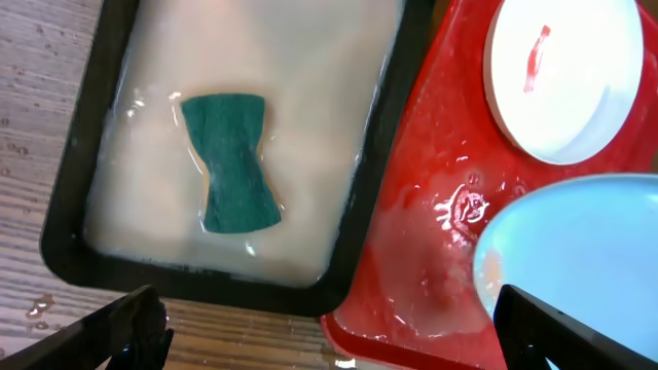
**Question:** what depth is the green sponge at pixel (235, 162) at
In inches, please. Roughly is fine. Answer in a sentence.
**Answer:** The depth of the green sponge at pixel (235, 162) is 9 in.

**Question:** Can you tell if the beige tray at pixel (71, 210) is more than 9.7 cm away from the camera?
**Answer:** yep

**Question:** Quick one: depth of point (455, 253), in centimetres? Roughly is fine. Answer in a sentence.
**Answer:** Point (455, 253) sits 31 cm from the camera.

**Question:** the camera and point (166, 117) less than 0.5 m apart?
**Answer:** yep

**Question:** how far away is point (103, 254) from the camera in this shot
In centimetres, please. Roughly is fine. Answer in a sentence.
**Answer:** Relative to the camera, point (103, 254) sits at a depth of 22 cm.

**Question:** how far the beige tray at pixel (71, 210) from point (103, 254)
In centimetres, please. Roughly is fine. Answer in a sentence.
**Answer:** The vector from the beige tray at pixel (71, 210) to point (103, 254) has a length of 3 cm.

